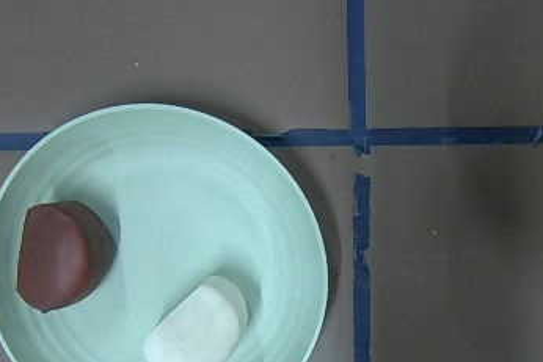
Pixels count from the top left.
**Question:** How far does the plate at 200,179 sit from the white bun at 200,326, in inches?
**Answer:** 3.5 in

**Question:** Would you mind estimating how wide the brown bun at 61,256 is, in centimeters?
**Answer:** 5.2 cm

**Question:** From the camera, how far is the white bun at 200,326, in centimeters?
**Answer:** 41.0 cm

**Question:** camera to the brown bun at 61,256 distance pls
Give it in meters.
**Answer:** 0.404 m

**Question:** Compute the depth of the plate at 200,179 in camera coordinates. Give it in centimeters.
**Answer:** 43.1 cm

